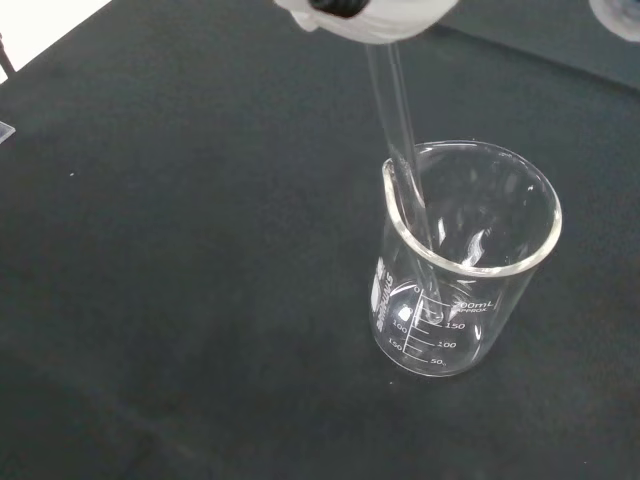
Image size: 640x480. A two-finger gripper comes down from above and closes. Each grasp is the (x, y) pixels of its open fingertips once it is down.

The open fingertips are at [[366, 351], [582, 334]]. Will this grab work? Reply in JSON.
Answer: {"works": false, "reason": "slips"}

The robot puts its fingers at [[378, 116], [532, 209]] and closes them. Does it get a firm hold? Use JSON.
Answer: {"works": false, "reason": "slips"}

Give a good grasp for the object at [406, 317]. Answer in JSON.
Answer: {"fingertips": [[353, 209], [556, 280]]}

